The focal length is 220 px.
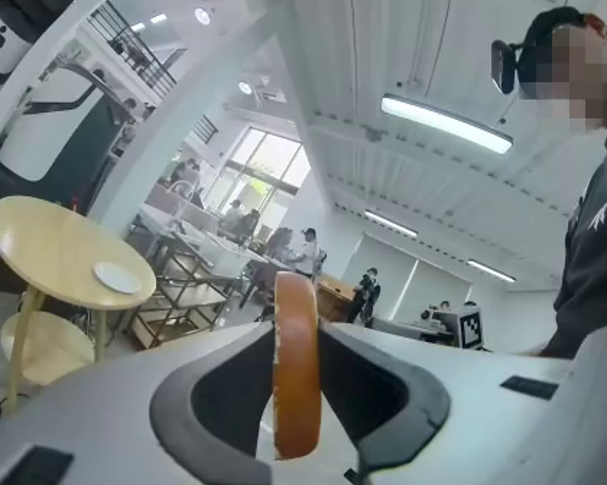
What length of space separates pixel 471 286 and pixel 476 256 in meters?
0.939

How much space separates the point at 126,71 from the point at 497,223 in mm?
8910

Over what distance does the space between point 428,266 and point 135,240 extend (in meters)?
5.017

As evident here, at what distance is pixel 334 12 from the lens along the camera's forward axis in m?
1.197

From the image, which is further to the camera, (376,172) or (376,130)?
(376,172)

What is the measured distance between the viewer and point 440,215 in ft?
12.017

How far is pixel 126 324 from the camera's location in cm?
120.9

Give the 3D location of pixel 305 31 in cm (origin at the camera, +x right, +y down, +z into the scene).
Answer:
(3.4, -195.7, 148.1)

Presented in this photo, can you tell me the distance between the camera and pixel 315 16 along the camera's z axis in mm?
1295

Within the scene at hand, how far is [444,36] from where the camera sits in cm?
101.3

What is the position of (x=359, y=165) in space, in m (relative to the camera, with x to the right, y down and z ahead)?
(0.950, -1.292, 3.481)

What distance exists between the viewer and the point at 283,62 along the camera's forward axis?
171.1 cm

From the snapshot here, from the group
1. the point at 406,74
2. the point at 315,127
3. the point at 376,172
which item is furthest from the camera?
the point at 376,172

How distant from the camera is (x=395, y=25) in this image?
3.637 ft

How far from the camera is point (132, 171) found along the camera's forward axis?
3.425 feet

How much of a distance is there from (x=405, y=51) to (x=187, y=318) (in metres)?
2.961

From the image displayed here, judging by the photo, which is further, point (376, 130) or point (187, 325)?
point (376, 130)

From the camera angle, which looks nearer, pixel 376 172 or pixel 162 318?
pixel 162 318

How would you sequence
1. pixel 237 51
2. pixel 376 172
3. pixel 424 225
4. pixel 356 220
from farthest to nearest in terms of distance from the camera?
pixel 356 220, pixel 424 225, pixel 376 172, pixel 237 51

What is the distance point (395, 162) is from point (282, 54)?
2.112 m

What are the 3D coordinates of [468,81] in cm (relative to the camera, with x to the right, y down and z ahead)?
(137.6, -126.2, 124.6)

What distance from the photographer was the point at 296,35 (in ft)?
5.086

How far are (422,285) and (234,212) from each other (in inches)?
164.63
